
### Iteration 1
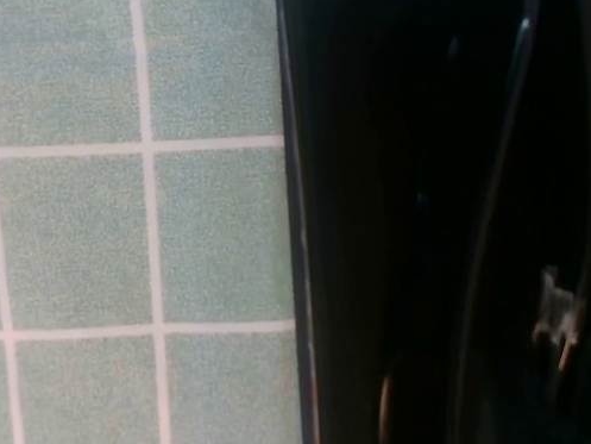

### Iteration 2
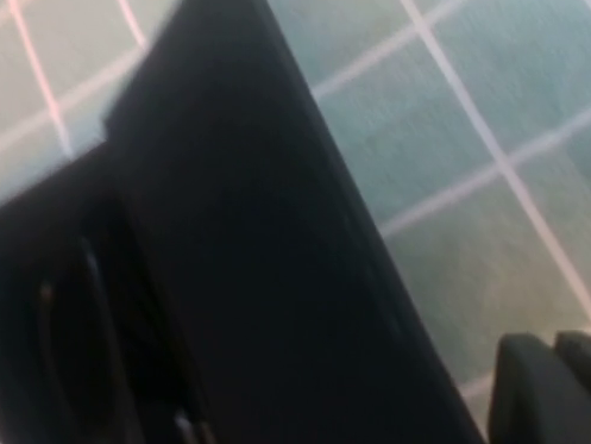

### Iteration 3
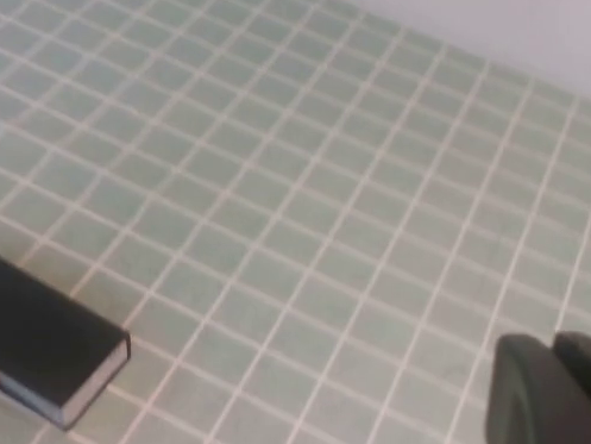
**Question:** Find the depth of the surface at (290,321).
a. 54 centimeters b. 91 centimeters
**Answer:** a

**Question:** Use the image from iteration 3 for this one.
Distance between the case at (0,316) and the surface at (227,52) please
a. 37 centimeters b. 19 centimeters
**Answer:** a

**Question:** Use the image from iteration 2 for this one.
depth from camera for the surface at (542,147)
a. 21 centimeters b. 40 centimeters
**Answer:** a

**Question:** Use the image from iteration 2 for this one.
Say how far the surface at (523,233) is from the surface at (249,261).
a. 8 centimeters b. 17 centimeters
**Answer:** a

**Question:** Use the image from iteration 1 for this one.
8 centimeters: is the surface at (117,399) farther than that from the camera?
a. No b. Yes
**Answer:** b

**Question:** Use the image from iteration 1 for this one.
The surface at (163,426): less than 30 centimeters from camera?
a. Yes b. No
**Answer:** a

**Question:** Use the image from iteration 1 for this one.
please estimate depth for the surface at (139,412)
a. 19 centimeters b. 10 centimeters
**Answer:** a

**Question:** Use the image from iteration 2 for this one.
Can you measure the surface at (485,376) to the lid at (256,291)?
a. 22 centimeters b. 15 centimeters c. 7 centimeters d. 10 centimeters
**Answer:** c

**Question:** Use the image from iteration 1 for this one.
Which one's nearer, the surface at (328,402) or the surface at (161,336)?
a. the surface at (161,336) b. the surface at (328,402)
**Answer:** b

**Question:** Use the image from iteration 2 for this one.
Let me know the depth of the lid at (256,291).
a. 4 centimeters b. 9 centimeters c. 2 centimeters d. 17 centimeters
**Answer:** d

